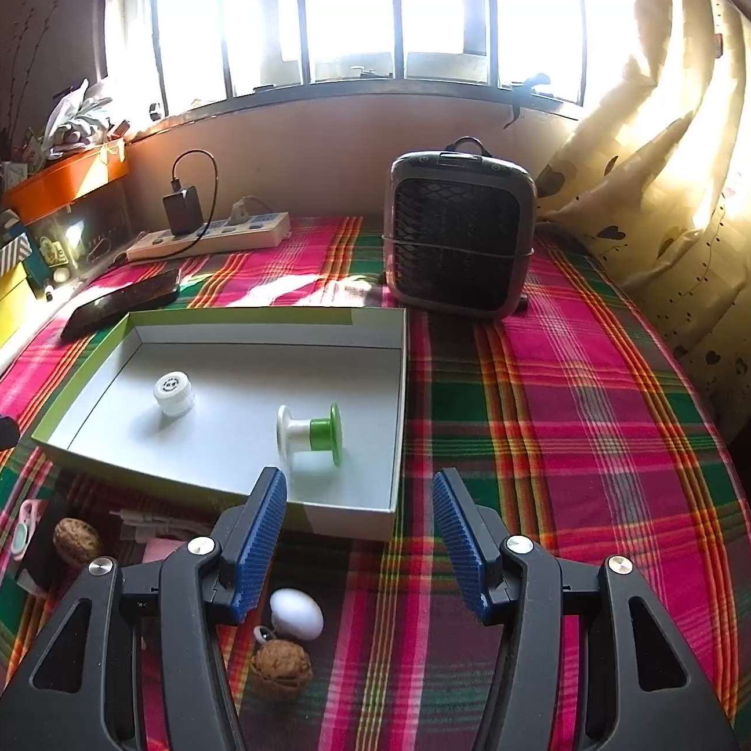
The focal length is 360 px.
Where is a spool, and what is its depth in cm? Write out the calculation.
Pixel: (312, 435)
Endpoints: (276, 434), (341, 434)
Apparent size = 341 - 276 = 65 px
Real size ≈ 3.3 cm
Depth = focal length * real size / apparent size = 360 * 3.3 / 65 = 18.3 cm
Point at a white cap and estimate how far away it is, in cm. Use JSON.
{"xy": [173, 391], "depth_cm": 21.6}
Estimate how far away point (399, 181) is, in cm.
23.2
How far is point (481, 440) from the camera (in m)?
0.202
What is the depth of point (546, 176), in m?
0.373
